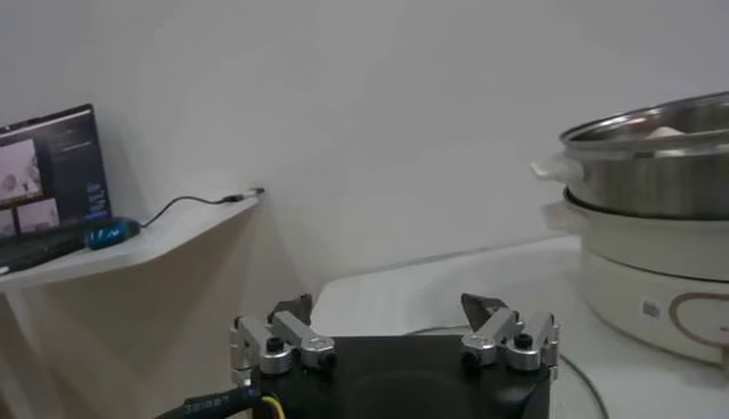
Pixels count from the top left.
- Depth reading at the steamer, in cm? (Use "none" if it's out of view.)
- 32.4 centimeters.
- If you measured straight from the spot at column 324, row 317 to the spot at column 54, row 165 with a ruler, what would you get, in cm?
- 65.6 centimeters.
